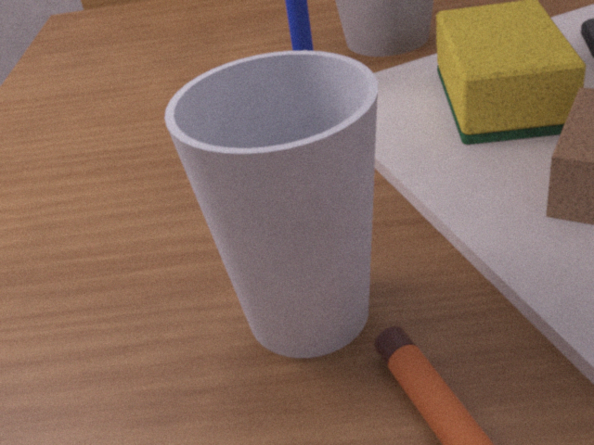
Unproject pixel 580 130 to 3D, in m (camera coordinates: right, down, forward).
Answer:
(0.127, -0.041, 0.314)

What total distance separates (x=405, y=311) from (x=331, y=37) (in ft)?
1.000

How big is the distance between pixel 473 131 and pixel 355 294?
145 mm

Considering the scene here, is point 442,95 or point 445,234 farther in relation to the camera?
point 442,95

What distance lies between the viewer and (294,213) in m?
0.230

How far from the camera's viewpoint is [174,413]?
27.0 cm

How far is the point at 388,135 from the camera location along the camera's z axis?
39.8cm

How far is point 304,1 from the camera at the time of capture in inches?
16.28

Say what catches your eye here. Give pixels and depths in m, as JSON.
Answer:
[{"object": "sponge", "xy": [506, 71], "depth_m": 0.354}]

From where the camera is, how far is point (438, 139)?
0.388 meters

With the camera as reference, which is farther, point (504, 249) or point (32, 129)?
point (32, 129)

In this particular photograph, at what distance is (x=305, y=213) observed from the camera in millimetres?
231

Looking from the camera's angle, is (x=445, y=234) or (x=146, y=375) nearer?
(x=146, y=375)

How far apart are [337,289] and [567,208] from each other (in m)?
0.122

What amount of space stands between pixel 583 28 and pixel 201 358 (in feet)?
1.108

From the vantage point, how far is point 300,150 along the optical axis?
0.214 meters

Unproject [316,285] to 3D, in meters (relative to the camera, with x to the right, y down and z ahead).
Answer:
(0.007, 0.023, 0.255)

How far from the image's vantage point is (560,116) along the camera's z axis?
367mm
